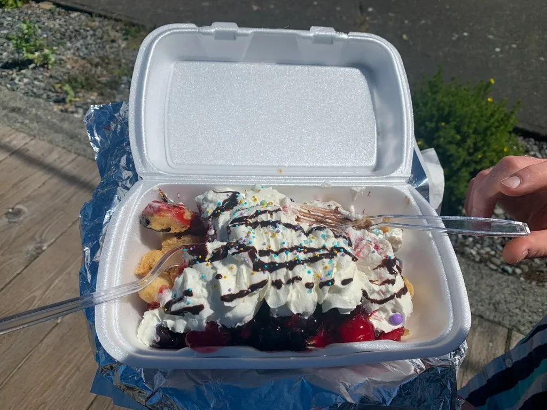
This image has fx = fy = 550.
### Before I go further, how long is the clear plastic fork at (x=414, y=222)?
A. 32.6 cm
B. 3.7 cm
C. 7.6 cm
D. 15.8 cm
D. 15.8 cm

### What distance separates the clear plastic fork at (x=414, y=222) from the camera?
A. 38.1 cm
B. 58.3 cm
A. 38.1 cm

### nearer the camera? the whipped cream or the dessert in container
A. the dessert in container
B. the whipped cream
B. the whipped cream

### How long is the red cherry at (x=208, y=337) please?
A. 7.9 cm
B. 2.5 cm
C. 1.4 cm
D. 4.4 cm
B. 2.5 cm

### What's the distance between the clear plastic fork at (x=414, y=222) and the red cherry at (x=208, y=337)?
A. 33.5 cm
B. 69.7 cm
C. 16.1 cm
C. 16.1 cm

